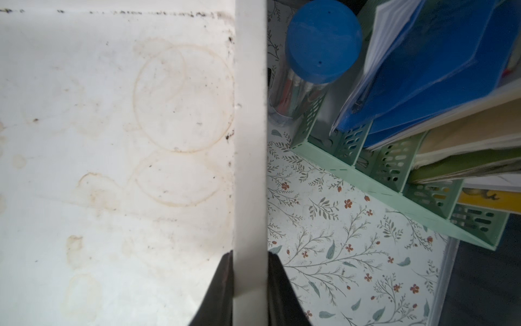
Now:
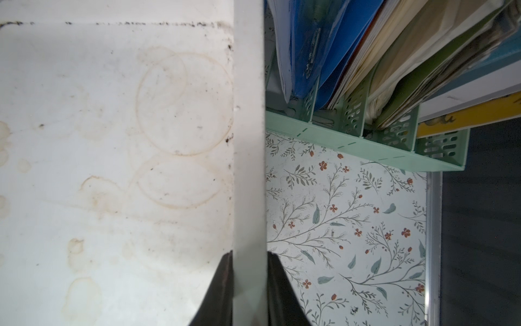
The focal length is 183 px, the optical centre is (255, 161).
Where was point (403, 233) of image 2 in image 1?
[412, 288]
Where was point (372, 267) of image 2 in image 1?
[374, 314]
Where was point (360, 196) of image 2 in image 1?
[378, 242]
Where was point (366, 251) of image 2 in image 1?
[372, 297]
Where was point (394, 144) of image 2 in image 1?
[427, 205]
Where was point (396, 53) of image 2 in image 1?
[462, 125]
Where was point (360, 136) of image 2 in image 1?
[399, 192]
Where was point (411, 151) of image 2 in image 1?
[447, 219]
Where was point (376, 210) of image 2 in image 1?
[390, 260]
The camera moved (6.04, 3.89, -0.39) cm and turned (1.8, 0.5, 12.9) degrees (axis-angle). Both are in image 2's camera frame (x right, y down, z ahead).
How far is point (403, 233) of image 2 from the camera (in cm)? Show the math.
In image 1: (412, 288)
Lens distortion: small, but non-square pixels can throw off triangulation
Estimated depth ≈ 36.3 cm
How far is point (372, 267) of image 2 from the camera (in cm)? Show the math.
In image 1: (374, 314)
Lens distortion: small, but non-square pixels can throw off triangulation
Estimated depth ≈ 35.4 cm
